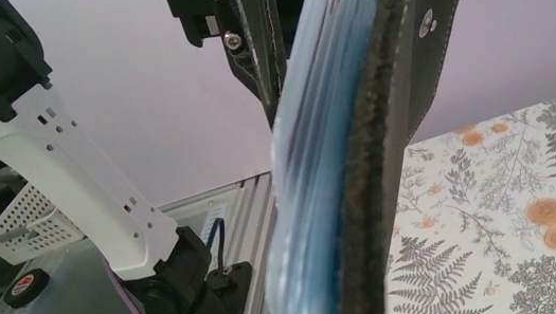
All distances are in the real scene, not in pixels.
Input: How far from point 4,215 is point 14,150? Tell me briefly.
Output: The distance from point 14,150 to point 4,215 is 73.2 centimeters.
Input: Tell me the distance from the viewpoint to point 225,125. Tell me briefly.
Output: Judging by eye, point 225,125 is 76.0 centimeters from the camera.
Input: Find the real distance, not the image one, between point 106,73 and point 225,125. Tell me briefly.
Output: The distance separating point 106,73 and point 225,125 is roughly 19.4 centimeters.
Input: Okay, point 63,56 versus point 4,215: which one's closer to the camera? Use a full sentence.
Output: Between point 63,56 and point 4,215, the one closer to the camera is point 63,56.
Input: Estimate the camera's range to point 14,150. Tell me briefly.
Output: Measured from the camera, point 14,150 is 38.3 centimeters away.
